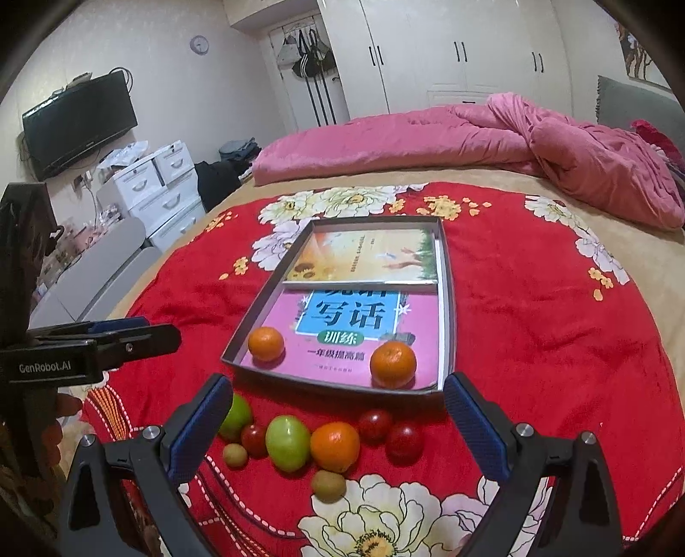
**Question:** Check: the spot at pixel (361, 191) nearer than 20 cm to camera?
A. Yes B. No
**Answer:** B.

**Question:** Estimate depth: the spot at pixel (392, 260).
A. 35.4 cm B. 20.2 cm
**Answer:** A.

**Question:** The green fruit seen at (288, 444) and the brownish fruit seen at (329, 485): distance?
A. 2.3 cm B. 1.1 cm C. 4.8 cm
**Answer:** C.

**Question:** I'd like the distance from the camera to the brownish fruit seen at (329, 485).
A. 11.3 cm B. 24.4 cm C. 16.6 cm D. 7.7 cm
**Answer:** C.

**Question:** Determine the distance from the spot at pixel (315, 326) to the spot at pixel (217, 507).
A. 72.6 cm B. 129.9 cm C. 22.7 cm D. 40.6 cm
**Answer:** C.

